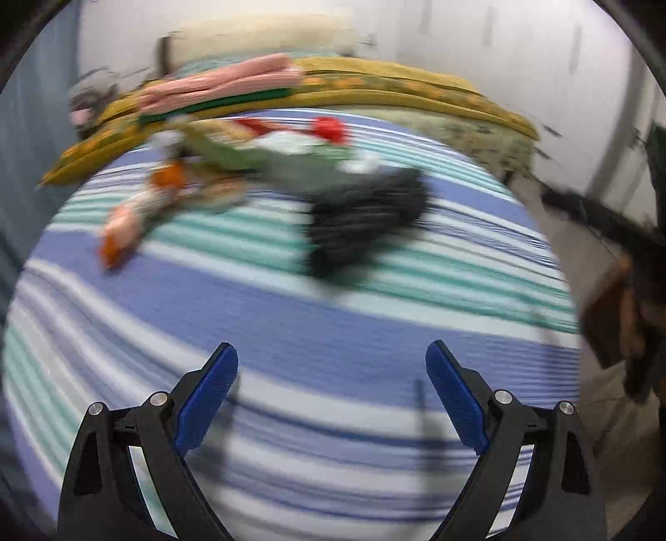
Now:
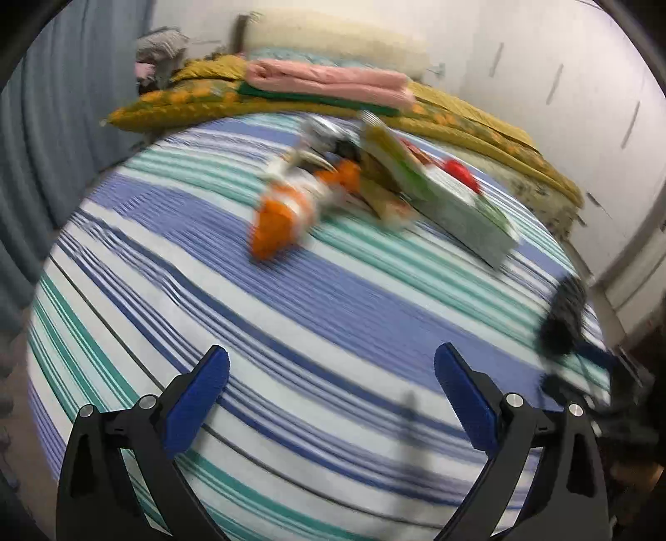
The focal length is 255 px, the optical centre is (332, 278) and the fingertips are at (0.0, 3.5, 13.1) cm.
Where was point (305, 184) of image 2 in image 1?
[136, 197]
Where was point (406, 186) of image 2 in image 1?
[225, 163]
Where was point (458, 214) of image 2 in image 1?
[287, 170]
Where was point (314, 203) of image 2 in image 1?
[136, 211]
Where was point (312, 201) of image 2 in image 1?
[134, 210]
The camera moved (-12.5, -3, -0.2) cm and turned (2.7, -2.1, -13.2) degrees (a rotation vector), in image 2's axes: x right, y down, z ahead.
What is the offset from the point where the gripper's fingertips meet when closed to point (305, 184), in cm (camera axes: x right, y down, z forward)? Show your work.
Match in image 1: (136, 197)
Lens distortion: too large to triangulate
Depth: about 17.2 cm
Right of the camera: about -1.9 cm
Down from the camera: about -6.6 cm
Offset = (right, down, depth) - fingertips = (-1.9, -6.6, 17.2) - (0.0, 3.5, 13.1) = (-1.9, -10.1, 4.1) cm
Would closing now pinch that exact spot? no
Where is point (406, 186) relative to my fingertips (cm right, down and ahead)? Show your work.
Match in image 1: (225, 163)
Lens distortion: too large to triangulate
Depth: about 20.1 cm
Right of the camera: about 6.4 cm
Down from the camera: about -7.8 cm
Offset = (right, down, depth) - fingertips = (6.4, -7.8, 20.1) - (0.0, 3.5, 13.1) = (6.4, -11.3, 7.0) cm
Would closing now pinch that exact spot? no
